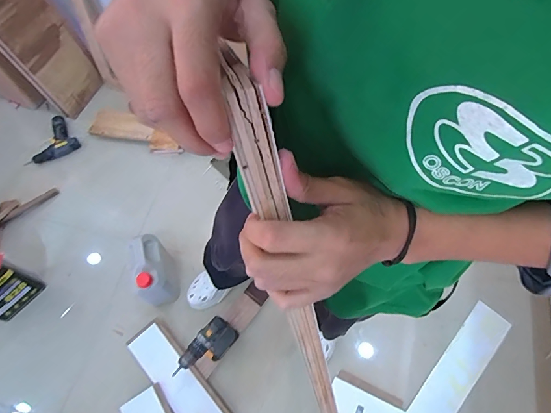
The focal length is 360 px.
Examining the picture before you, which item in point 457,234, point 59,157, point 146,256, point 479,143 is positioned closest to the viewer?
point 479,143

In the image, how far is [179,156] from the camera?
4.943 feet

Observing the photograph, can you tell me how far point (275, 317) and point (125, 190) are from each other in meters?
0.79

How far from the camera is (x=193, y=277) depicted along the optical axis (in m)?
1.30

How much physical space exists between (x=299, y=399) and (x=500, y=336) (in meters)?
0.71

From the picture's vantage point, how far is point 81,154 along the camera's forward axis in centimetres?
152.3

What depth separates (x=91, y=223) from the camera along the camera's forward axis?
141.4cm

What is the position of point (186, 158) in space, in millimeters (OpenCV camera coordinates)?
(-370, -199, 1506)

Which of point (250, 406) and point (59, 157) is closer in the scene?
point (250, 406)

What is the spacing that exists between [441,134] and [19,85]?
1.85 m

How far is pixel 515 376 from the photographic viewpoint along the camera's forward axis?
117.0 centimetres

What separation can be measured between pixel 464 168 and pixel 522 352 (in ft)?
4.36

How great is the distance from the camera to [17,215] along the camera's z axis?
4.500ft

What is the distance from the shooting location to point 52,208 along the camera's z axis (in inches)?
55.78

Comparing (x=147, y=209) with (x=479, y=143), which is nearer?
(x=479, y=143)

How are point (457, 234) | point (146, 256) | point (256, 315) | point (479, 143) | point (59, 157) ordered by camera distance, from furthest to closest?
point (59, 157)
point (256, 315)
point (146, 256)
point (457, 234)
point (479, 143)

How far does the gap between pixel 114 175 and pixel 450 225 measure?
1460 mm

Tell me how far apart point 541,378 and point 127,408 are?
1.28 metres

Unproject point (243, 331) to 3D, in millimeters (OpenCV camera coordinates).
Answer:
(-103, 409, 1183)

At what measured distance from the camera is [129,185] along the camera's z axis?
4.827ft

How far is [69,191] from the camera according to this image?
57.18 inches

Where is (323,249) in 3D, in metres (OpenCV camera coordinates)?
(0.028, 0.025, 0.214)

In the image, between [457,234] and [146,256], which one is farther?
[146,256]
